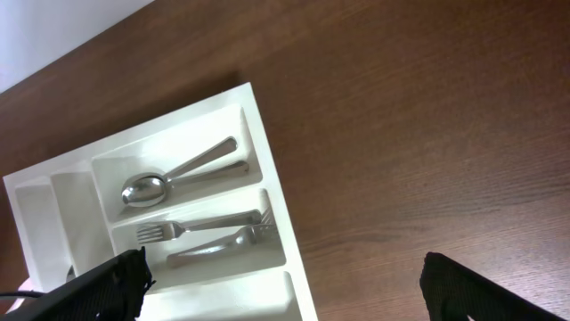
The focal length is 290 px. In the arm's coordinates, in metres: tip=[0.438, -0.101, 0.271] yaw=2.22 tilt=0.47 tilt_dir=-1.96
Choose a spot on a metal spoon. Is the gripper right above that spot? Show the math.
Metal spoon: pixel (147, 186)
Going straight down, the gripper lands at: (339, 181)
Offset right in the picture ≈ -0.271 m
Offset up in the picture ≈ -0.014 m
Picture right, in the arm's axes = (cos(yaw), sin(yaw)) = (cos(2.22), sin(2.22)) = (-0.605, 0.797)
Picture up, in the arm's axes = (-sin(yaw), cos(yaw)) = (-0.797, -0.605)
Move = offset right × picture right + offset up × picture up = -0.271 × (-0.605, 0.797) + (-0.014) × (-0.797, -0.605) = (0.175, -0.208) m
Target = tip + move = (0.438, -0.101) + (0.175, -0.208) = (0.613, -0.309) m
Length of the move = √(0.175² + (-0.208)²) = 0.272 m
Lined up (within 0.02 m)? 0.272 ≥ 0.02, so no
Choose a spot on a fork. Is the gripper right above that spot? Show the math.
Fork: pixel (165, 231)
Going straight down, the gripper lands at: (339, 181)
Offset right in the picture ≈ -0.249 m
Offset up in the picture ≈ -0.081 m
Picture right, in the arm's axes = (cos(yaw), sin(yaw)) = (cos(2.22), sin(2.22)) = (-0.605, 0.797)
Picture up, in the arm's axes = (-sin(yaw), cos(yaw)) = (-0.797, -0.605)
Move = offset right × picture right + offset up × picture up = -0.249 × (-0.605, 0.797) + (-0.081) × (-0.797, -0.605) = (0.215, -0.149) m
Target = tip + move = (0.438, -0.101) + (0.215, -0.149) = (0.653, -0.250) m
Length of the move = √(0.215² + (-0.149)²) = 0.262 m
Lined up (within 0.02 m)? 0.262 ≥ 0.02, so no
